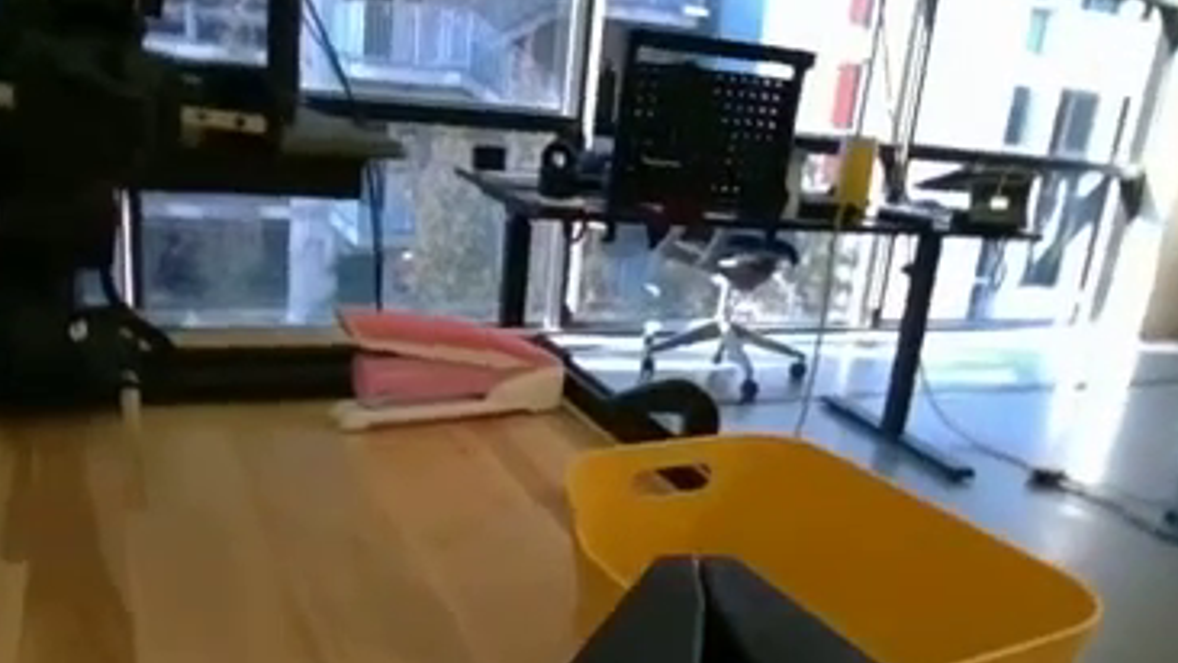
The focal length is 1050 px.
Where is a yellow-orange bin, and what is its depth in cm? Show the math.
Pixel: (970, 616)
Edges: (570, 500), (1081, 647)
Size in the image = √((1081 − 570)² + (647 − 500)²) = 532 px
Real size ≈ 21.5 cm
Distance = focal length × real size ÷ size in the image = 1050 × 21.5 ÷ 532 = 42.4 cm
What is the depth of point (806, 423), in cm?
357.0
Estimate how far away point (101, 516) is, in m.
0.542
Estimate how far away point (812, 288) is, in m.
3.990
